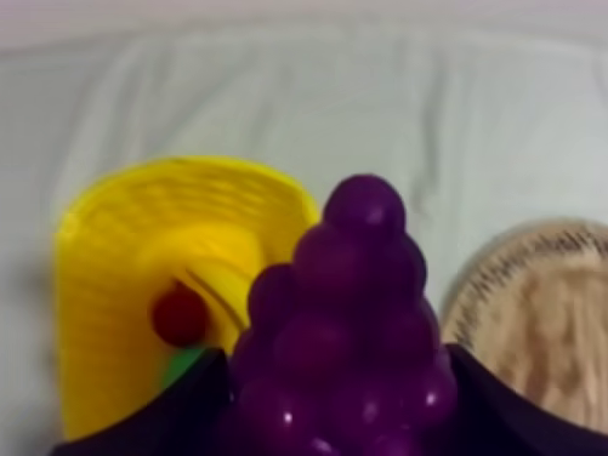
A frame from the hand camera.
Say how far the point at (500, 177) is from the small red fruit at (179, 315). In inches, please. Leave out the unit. 13.5
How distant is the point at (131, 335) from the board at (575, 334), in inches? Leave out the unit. 16.5
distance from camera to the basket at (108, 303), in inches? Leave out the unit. 13.8
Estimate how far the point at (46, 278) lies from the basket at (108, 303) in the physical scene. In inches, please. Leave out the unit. 5.2
